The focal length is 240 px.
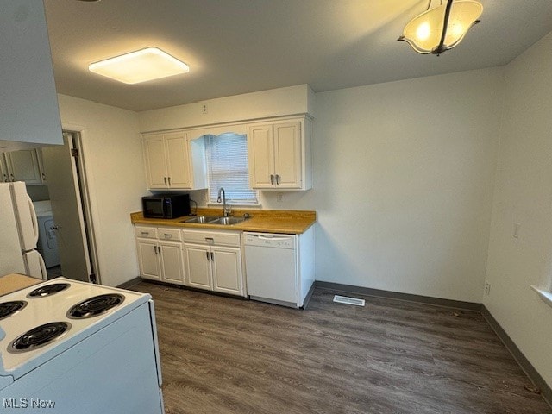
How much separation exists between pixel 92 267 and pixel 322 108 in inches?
139

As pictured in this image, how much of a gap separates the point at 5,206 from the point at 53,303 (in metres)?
1.61

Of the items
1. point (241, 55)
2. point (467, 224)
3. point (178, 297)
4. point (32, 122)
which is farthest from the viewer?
point (178, 297)

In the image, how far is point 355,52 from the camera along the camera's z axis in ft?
6.41

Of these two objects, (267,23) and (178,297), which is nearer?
(267,23)

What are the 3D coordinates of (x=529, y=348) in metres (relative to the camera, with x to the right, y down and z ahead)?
(1.91, 1.06, 1.84)

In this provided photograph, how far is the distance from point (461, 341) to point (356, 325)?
89 cm

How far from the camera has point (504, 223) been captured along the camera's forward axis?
2254 mm

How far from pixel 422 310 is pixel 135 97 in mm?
4077

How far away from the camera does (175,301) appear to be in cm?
303

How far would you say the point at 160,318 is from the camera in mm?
2660

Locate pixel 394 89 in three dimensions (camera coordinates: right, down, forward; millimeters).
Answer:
(1278, -1269, 2641)

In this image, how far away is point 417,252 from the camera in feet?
9.05

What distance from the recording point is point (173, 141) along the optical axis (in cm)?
342

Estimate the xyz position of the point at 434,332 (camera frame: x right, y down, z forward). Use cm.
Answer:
(150, 119, 232)

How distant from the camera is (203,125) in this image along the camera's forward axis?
320cm

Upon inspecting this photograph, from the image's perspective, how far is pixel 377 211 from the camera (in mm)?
2867

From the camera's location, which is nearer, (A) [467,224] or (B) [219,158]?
(A) [467,224]

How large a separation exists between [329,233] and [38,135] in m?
2.78

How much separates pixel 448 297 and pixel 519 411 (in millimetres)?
1239

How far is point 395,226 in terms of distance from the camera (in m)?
2.82

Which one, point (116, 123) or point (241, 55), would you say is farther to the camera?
point (116, 123)

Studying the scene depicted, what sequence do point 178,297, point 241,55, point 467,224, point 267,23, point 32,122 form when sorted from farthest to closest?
point 178,297 → point 467,224 → point 241,55 → point 267,23 → point 32,122
